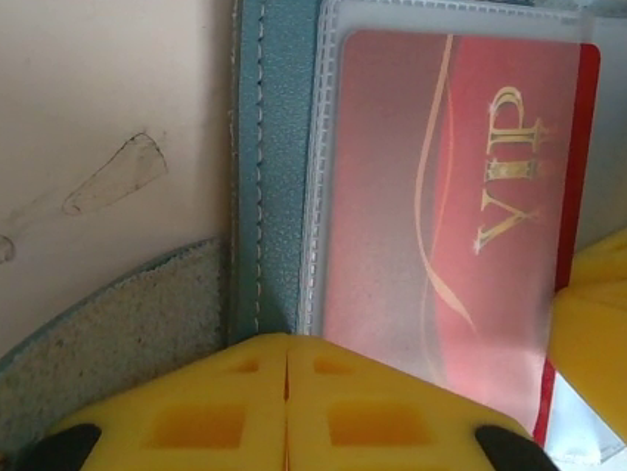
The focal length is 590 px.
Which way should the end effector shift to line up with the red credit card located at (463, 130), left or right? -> I'm going with right.
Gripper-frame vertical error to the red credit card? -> Go 0.032 metres up.
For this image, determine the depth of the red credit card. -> About 0.097 metres from the camera.
